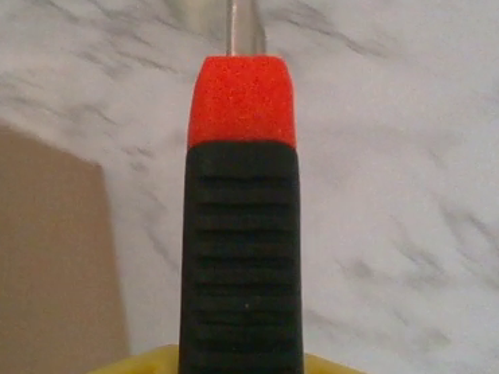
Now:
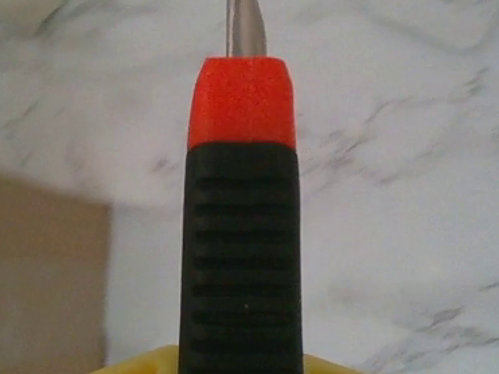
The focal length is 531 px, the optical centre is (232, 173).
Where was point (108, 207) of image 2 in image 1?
hidden
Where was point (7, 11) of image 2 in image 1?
[201, 1]
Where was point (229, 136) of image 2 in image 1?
moved
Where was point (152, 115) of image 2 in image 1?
[360, 199]
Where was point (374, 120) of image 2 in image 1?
out of view
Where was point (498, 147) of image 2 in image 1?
out of view
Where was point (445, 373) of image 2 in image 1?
out of view
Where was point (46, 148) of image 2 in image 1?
hidden
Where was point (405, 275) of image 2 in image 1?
out of view
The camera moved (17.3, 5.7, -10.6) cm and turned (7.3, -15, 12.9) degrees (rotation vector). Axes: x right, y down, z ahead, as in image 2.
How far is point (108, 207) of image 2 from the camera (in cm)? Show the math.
Same point in image 1: hidden, so can't triangulate
Depth by eye ≈ 32.0 cm
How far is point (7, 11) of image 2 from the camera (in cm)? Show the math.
Same point in image 1: (201, 1)
Lens distortion: small
With the camera's turn undone = (201, 1) rotated by (-7.3, 15, -12.9) degrees = (310, 67)
Shift in x = 310 - 7 = 303 px
Pixels from centre = 310 - 232 = 78 px
Depth = (focal length * move right - pixels from centre * move ahead) / shift = (531 * 17.3 - 78 * (-10.6)) / 303 = (9186.3 - (-826.8)) / 303 = 10013.1 / 303 = 33.0 cm
